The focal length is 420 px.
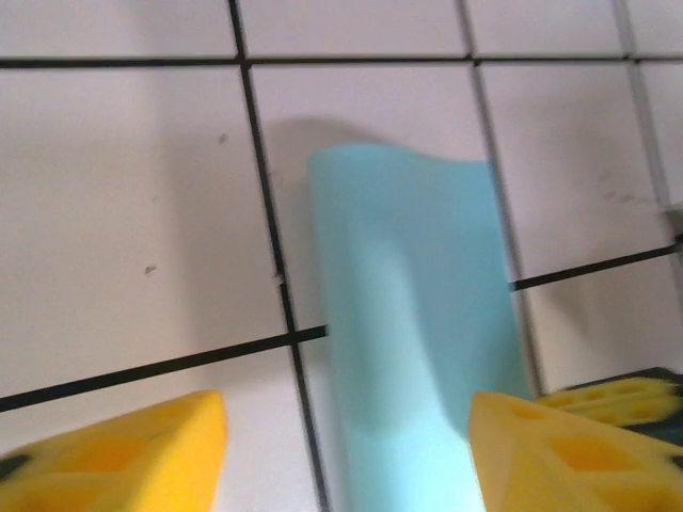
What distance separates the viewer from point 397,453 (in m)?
0.154

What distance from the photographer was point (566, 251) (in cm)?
18.8

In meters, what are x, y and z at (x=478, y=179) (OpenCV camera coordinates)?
(0.058, -0.033, 0.177)

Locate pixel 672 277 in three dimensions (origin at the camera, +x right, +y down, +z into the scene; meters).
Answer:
(0.166, 0.010, 0.209)

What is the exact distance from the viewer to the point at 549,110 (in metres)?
0.194

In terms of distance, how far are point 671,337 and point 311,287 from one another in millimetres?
183

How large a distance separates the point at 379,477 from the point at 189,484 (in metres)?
0.095

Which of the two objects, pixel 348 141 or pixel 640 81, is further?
pixel 640 81

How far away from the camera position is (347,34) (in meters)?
0.165

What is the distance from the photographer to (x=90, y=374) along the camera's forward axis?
0.126 meters

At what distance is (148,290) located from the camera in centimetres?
13.3

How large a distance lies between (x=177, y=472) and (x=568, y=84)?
222mm

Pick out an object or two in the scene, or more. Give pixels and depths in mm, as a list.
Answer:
- bowed paper [416,320]: 162 mm

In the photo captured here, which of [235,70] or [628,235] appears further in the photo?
[628,235]

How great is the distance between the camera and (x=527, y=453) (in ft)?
0.220

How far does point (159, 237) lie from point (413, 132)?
10.4 centimetres

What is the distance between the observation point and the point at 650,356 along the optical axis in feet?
0.650

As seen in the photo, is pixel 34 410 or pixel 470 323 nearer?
pixel 34 410
